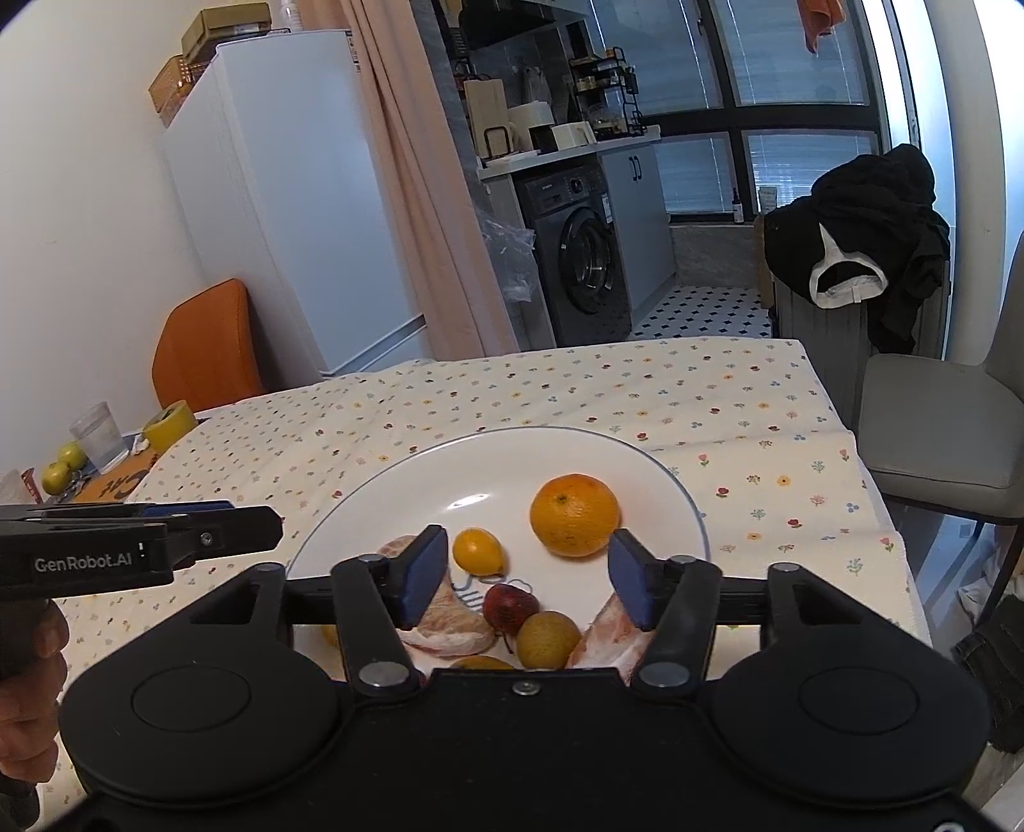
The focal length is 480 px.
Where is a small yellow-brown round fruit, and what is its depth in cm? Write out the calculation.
Position in the image: (478, 553)
Edges: (479, 528), (479, 576)
Apparent size = 576 − 528 = 48 px
Real size ≈ 2.4 cm
Depth = focal length × real size ÷ apparent size = 480 × 2.4 ÷ 48 = 24.0 cm
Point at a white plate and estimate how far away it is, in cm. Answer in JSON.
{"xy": [481, 480], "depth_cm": 27.8}
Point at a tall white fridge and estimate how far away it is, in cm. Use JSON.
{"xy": [282, 194], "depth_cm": 86.4}
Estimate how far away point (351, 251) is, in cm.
103.6
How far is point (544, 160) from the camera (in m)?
1.494
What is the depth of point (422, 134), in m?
1.053
